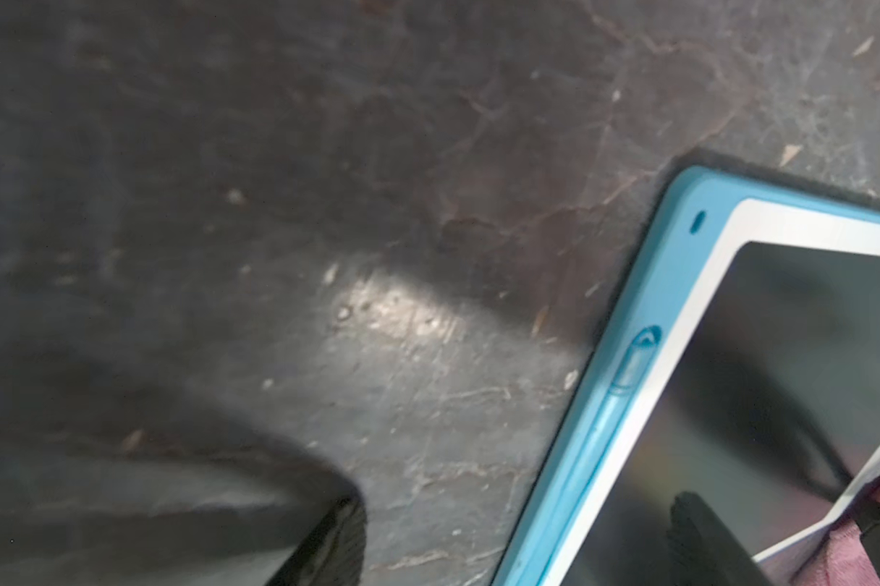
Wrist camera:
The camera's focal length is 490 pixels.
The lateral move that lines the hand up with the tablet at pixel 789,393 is 8.2 centimeters to the right.
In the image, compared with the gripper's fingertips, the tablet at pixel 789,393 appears higher.
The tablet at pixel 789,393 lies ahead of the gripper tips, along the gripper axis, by 4.7 centimeters.
